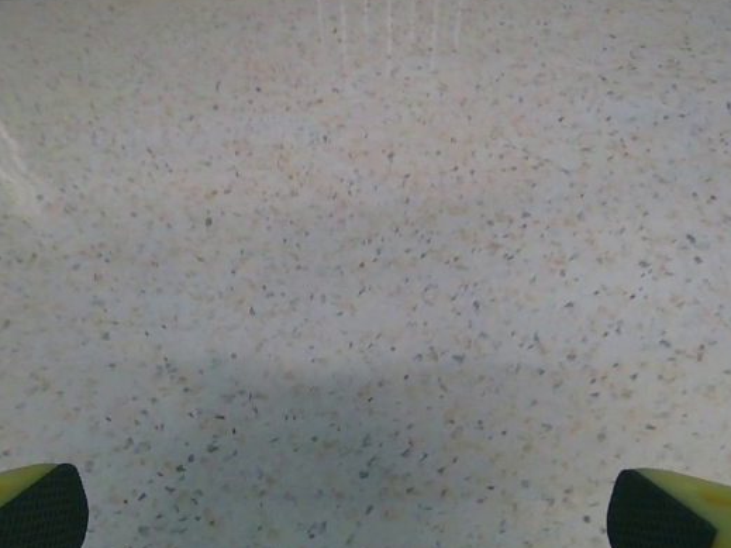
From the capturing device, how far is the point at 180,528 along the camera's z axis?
0.170 meters

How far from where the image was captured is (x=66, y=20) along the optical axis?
0.387 m

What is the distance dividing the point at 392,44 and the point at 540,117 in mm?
109

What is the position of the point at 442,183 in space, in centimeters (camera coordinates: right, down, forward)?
(3.7, -4.3, 26.6)

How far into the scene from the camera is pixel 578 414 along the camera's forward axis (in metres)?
0.191

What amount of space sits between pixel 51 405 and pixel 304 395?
96 mm

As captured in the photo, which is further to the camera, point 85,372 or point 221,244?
point 221,244

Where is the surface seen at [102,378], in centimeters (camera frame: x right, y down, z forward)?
(-10.2, 4.0, 20.5)

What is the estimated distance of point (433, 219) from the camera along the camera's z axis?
0.824 feet

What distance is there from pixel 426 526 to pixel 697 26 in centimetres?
34.1

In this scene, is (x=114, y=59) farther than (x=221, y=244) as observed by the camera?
Yes

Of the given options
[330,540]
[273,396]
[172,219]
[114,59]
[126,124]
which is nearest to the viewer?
[330,540]

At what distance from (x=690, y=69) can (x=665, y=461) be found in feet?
0.778

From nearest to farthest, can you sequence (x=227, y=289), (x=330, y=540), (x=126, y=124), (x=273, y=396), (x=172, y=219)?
(x=330, y=540)
(x=273, y=396)
(x=227, y=289)
(x=172, y=219)
(x=126, y=124)

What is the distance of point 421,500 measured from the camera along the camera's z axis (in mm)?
174

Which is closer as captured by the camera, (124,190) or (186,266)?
(186,266)

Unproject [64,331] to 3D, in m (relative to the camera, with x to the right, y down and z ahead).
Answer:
(-0.125, 0.024, 0.219)

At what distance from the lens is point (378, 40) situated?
350 millimetres

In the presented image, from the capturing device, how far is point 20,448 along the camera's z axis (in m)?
0.187

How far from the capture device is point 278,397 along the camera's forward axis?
198mm

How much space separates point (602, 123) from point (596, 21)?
103mm

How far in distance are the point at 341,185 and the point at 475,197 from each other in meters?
0.064

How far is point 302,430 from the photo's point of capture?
0.622 ft
